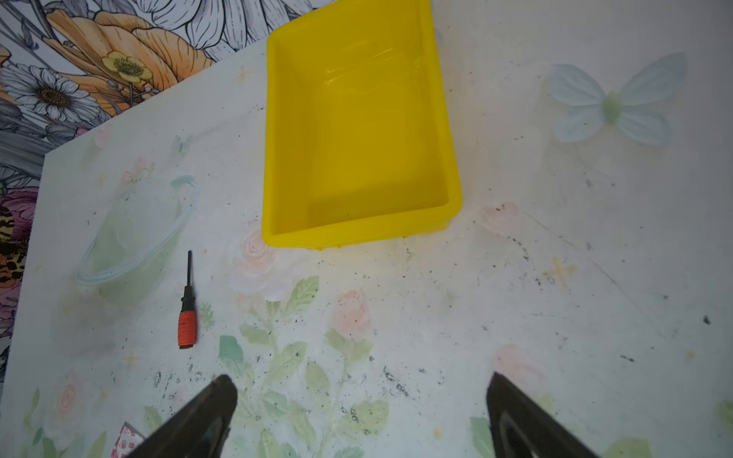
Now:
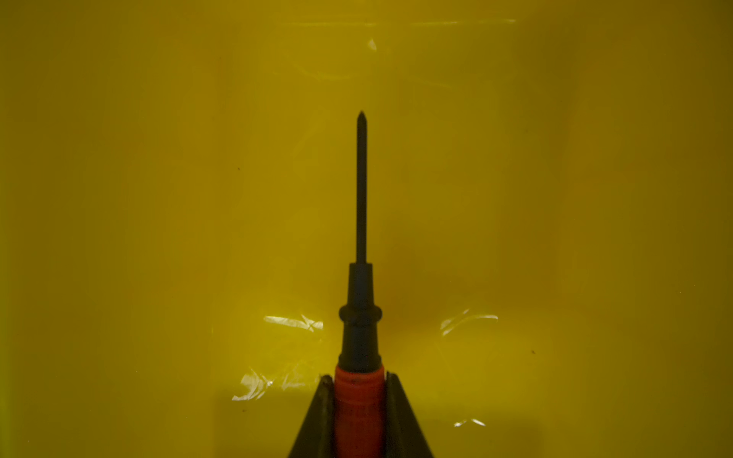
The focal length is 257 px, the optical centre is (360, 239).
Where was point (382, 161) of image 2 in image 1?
[362, 98]
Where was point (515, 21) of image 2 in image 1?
[396, 45]
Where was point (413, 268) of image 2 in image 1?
[378, 128]
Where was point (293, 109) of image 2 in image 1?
[331, 93]
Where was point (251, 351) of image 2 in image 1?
[321, 175]
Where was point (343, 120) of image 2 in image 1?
[348, 91]
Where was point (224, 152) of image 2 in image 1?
[309, 111]
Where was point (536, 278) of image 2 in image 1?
[424, 116]
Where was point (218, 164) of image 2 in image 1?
[308, 114]
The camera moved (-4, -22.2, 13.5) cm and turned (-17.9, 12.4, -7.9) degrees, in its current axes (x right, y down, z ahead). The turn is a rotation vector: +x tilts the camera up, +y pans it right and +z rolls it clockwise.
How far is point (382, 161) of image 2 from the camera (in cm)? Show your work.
In image 1: (362, 98)
Lens distortion: small, but non-square pixels can throw off triangulation
Depth ≈ 11.4 cm
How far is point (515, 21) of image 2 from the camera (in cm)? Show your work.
In image 1: (396, 45)
Lens distortion: small, but non-square pixels can throw off triangulation
Depth ≈ 10.0 cm
